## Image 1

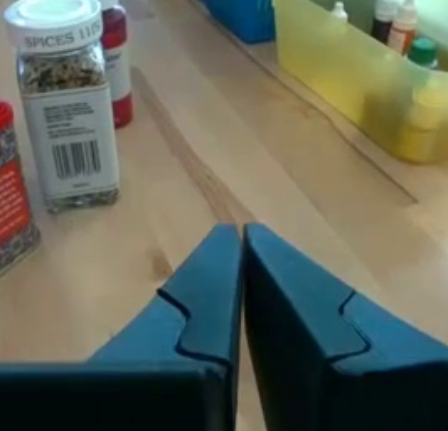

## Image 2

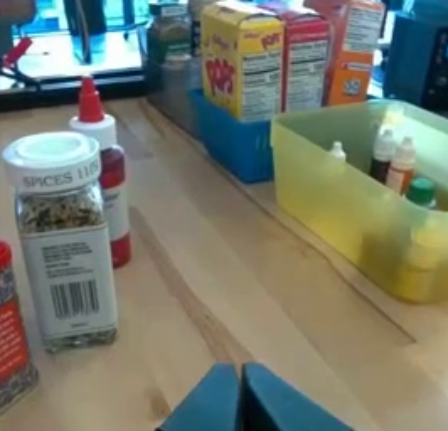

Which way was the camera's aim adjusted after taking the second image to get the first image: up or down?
down
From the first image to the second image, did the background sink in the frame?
yes
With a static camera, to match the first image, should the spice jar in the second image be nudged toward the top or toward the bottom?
toward the top
